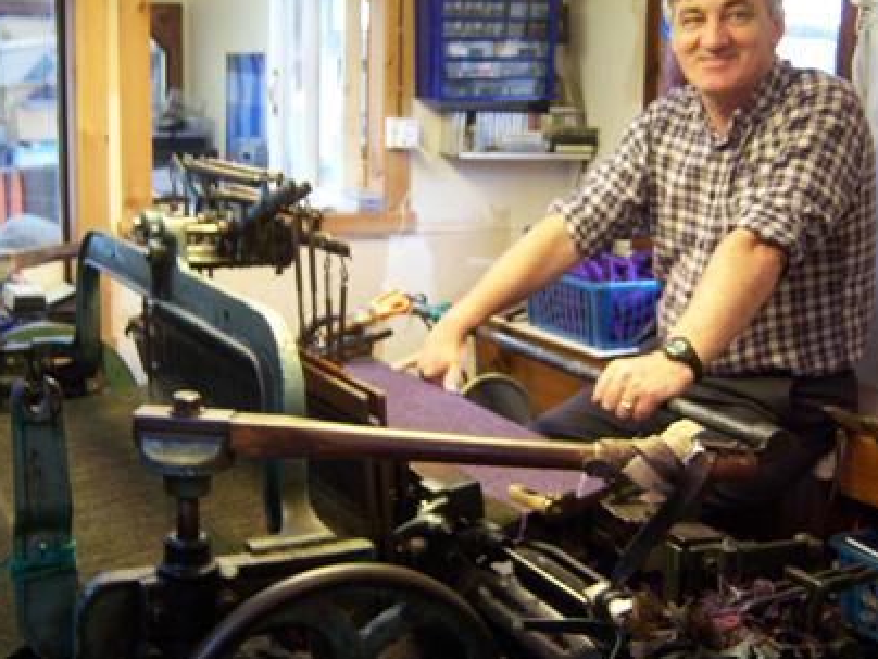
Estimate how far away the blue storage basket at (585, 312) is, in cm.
373.0
